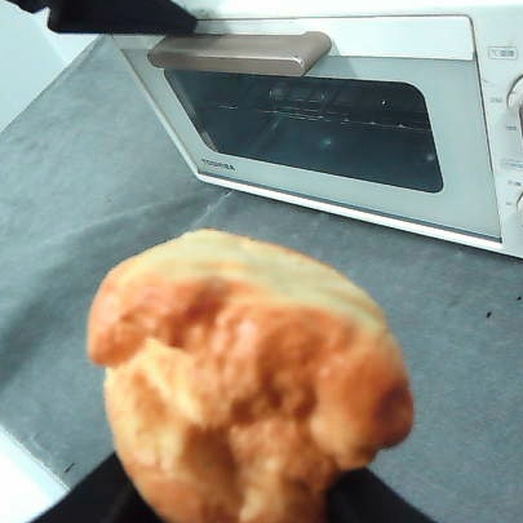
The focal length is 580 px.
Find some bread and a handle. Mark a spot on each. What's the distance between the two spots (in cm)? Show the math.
Bread: at (258, 384), depth ≈ 7.9 cm
Handle: at (264, 54), depth ≈ 33.5 cm
Offset across the image ≈ 15.1 cm
Depth offset = 33.5 - 7.9 = 25.6 cm
Total distance = sqrt(offset across the image^2 + depth offset^2) = sqrt(15.1^2 + 25.6^2) = 29.7 cm
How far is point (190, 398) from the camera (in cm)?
8.0
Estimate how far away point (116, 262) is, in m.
0.591
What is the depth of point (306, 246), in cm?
49.6
